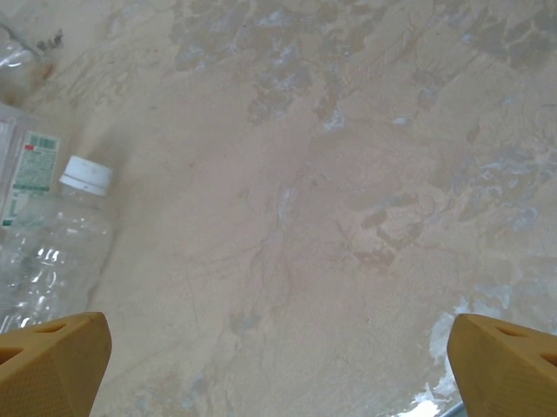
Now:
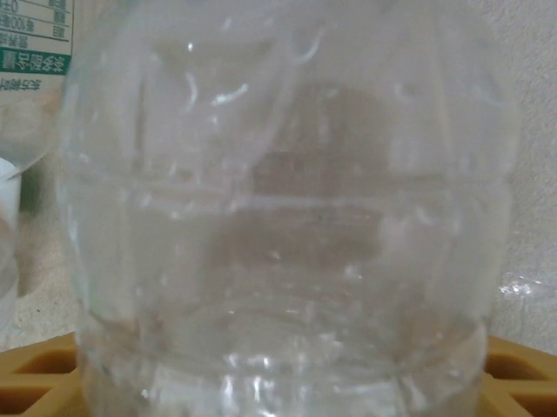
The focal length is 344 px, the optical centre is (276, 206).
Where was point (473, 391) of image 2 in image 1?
on the gripper
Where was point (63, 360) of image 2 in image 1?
on the gripper
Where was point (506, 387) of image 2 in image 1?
on the gripper
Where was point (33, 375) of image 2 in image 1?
on the gripper
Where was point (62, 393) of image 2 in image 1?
on the gripper
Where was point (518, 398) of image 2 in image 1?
on the gripper
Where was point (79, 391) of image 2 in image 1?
on the gripper
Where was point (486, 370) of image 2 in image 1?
on the gripper
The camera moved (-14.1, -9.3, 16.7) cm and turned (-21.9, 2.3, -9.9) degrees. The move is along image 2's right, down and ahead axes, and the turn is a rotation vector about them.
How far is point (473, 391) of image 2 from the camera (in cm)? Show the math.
Same point in image 1: it moves with the camera, so can't triangulate
Depth by eye ≈ 5.9 cm
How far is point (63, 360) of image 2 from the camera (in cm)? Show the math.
Same point in image 1: it moves with the camera, so can't triangulate
Depth by eye ≈ 7.2 cm
